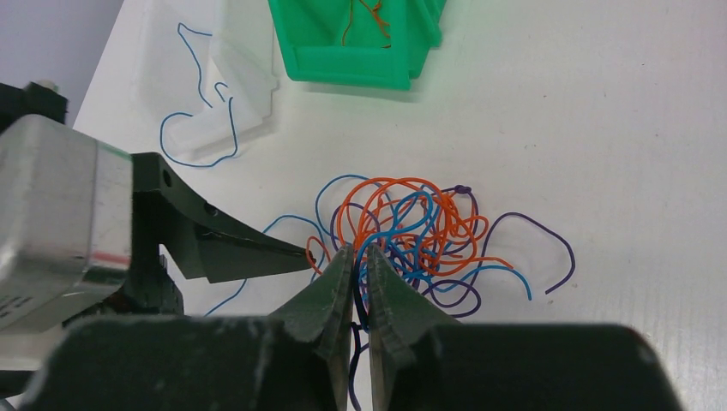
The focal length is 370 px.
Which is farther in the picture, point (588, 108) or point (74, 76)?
point (74, 76)

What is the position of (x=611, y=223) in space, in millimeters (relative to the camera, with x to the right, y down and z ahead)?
(145, 9, 215)

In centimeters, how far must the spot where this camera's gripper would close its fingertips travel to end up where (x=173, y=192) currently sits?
8.3

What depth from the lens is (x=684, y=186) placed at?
0.669 feet

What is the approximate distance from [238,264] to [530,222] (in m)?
0.180

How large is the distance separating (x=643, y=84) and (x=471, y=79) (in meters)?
0.108

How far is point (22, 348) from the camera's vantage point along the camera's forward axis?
5.19 inches

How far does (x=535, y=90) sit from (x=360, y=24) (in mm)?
173

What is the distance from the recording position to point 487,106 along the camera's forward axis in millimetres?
269

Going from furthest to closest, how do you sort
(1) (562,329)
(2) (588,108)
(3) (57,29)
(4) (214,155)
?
1. (3) (57,29)
2. (4) (214,155)
3. (2) (588,108)
4. (1) (562,329)

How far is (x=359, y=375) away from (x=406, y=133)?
0.184m

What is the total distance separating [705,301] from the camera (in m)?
0.187

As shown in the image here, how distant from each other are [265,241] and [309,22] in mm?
211

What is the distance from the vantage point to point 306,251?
23.2 centimetres

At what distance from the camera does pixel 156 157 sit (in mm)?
152

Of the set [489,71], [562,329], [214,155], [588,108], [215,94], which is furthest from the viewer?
[215,94]

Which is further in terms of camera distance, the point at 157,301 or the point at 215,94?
the point at 215,94

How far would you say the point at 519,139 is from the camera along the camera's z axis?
252 mm

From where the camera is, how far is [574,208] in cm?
22.6

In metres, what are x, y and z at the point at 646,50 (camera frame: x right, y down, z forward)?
(0.178, -0.100, 0.231)

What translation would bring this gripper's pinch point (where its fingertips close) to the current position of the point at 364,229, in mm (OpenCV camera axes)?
(2, -2, 136)

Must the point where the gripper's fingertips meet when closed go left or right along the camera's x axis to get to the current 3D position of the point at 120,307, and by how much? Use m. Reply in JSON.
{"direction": "left", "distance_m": 0.087}

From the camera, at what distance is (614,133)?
0.744ft

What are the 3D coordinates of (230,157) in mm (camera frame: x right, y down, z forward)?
(-137, -53, 379)

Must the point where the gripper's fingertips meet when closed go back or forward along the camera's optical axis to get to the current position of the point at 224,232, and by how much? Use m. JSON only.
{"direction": "forward", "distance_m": 0.032}

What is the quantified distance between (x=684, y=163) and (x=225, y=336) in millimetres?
263

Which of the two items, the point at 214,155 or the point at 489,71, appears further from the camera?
the point at 214,155
